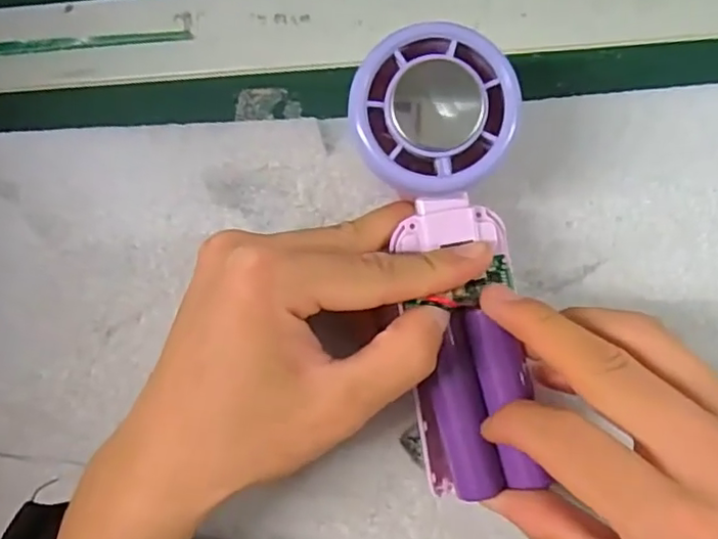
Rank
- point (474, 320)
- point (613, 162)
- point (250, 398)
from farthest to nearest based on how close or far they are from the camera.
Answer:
point (613, 162), point (474, 320), point (250, 398)

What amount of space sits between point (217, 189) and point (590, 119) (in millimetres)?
157

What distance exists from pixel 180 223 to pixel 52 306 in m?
0.067

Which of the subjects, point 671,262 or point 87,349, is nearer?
point 671,262

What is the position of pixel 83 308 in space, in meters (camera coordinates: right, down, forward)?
(-0.119, 0.017, 0.271)

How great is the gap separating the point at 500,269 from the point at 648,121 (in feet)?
0.293

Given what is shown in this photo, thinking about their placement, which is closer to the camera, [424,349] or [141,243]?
[424,349]

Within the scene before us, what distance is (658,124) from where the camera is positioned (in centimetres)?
24.7

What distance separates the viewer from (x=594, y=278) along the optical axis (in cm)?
24.6

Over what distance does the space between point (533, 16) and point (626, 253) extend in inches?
4.23

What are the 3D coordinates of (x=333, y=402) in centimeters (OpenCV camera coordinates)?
(-0.8, 4.1, 19.5)

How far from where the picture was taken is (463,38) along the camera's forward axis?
20.4 cm

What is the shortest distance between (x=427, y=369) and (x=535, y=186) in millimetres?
95

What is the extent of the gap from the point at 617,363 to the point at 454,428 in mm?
64

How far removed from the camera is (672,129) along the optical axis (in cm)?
24.6

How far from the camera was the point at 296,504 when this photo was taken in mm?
260

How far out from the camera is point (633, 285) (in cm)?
24.4

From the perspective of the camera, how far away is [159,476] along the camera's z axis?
0.201 m

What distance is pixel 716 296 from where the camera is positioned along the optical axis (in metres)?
0.240

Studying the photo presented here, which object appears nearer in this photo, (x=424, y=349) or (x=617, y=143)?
(x=424, y=349)

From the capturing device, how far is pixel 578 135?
0.821 feet

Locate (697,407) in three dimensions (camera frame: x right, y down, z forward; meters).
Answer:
(0.094, 0.038, 0.174)

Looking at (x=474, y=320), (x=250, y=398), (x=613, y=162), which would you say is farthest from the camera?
(x=613, y=162)
